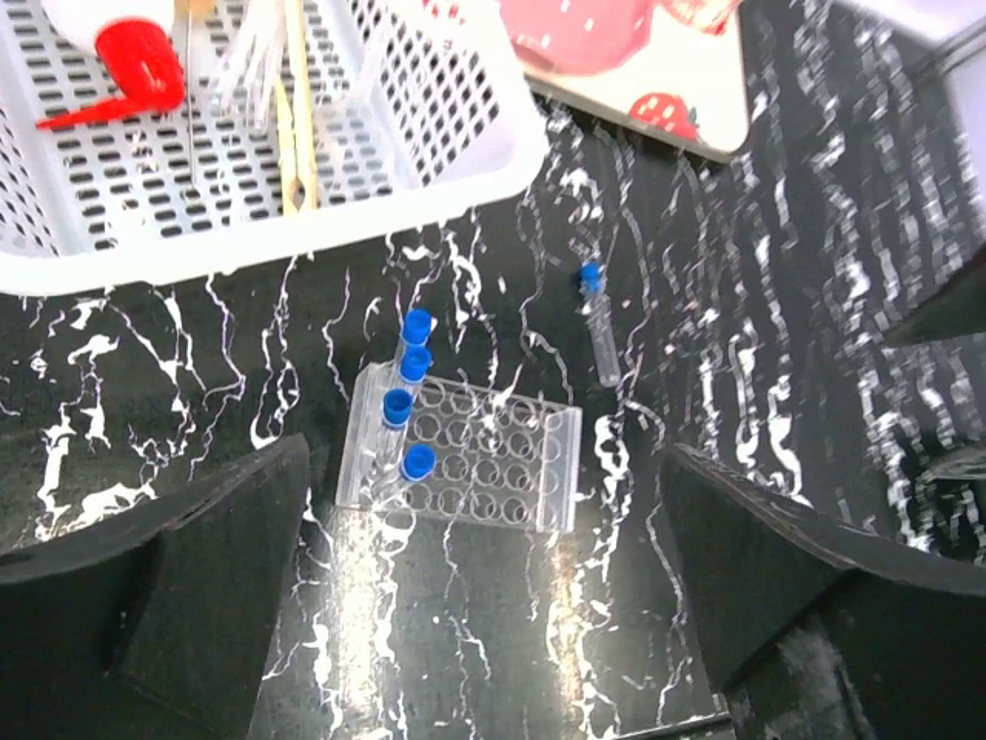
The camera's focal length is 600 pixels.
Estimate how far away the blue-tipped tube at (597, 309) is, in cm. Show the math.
Real span ≈ 8.9 cm
Edge pixels: (589, 262), (611, 385)
Span in pixels = √((611 − 589)² + (385 − 262)²) = 125 px
Depth = focal length × real span ÷ span in pixels = 600 × 8.9 ÷ 125 = 42.7 cm
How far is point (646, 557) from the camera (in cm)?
40.6
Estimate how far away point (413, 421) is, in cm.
35.9
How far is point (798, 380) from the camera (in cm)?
50.9
